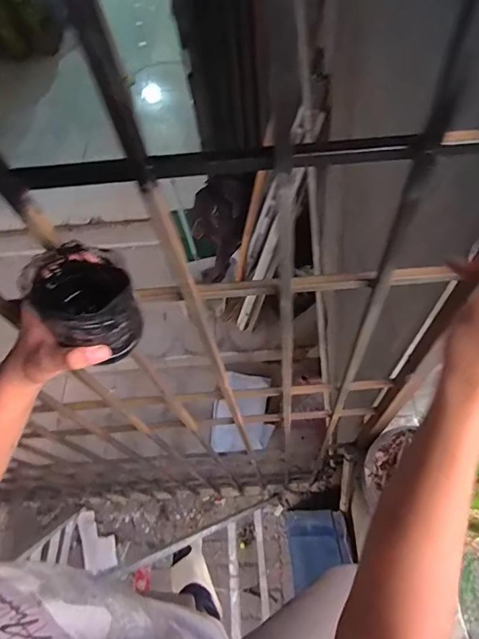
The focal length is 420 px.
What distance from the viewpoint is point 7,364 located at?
1.453 feet

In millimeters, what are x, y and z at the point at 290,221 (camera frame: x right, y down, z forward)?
(235, -448, 1857)

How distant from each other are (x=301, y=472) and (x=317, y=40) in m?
1.785

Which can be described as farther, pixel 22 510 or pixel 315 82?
pixel 22 510

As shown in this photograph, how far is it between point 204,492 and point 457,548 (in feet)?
6.306

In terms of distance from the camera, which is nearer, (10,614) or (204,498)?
(10,614)

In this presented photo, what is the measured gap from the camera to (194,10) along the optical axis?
1.576 metres

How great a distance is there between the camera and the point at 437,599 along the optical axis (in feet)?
1.121

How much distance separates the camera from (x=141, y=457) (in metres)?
1.377

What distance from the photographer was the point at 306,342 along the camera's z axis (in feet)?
7.023

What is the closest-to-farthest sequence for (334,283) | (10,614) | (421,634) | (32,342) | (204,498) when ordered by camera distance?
1. (10,614)
2. (421,634)
3. (32,342)
4. (334,283)
5. (204,498)

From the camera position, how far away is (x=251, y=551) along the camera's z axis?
2.005 meters

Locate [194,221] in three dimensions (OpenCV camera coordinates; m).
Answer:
(-0.229, -0.500, 2.086)

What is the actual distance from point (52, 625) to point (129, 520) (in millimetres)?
1948

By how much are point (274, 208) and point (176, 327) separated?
83.1cm

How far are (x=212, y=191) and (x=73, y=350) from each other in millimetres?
1755

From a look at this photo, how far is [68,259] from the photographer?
15.60 inches

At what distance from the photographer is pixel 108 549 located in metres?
2.045

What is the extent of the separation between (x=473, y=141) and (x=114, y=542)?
2.245m

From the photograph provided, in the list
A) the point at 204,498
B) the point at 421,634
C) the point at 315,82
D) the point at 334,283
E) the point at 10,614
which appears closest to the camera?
the point at 10,614

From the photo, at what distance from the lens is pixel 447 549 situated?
0.345 metres

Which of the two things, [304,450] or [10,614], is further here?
[304,450]

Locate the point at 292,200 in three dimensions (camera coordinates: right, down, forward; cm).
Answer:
(23.8, -52.8, 180.2)
